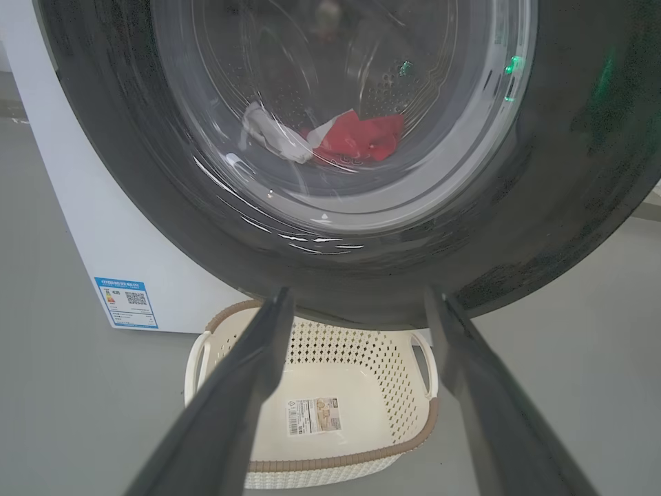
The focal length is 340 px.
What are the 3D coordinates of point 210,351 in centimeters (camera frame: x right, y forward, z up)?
(-15.4, 44.3, -13.6)

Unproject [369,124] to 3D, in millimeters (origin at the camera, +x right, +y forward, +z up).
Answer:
(52, 433, 158)

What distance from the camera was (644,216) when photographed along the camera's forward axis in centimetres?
128.4

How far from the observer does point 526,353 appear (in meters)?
0.666

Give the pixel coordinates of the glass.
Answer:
(359, 134)

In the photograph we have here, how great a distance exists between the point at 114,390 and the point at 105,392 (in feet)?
0.042

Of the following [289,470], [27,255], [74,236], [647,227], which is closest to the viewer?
[289,470]

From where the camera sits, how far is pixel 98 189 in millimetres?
408

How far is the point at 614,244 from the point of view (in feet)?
3.577

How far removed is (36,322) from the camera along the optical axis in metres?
0.584

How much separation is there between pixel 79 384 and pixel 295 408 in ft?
1.060

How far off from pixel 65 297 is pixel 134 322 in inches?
7.07

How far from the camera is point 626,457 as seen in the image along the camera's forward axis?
19.68 inches

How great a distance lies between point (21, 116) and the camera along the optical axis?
0.873 meters

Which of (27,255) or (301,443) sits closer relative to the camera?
(301,443)

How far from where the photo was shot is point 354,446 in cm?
47.9

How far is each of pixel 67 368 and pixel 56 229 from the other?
35.4cm

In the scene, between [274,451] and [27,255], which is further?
[27,255]
